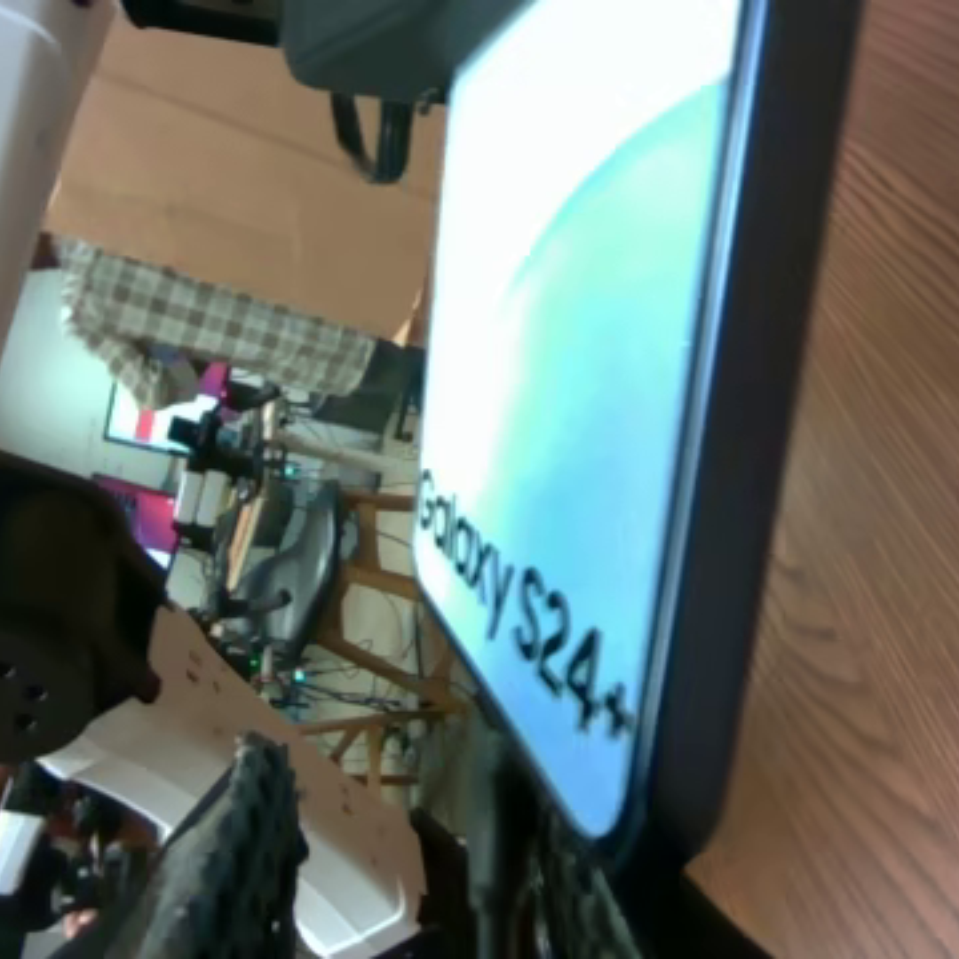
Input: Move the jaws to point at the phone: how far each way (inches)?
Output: Right 0.6 inches and up 2.7 inches.
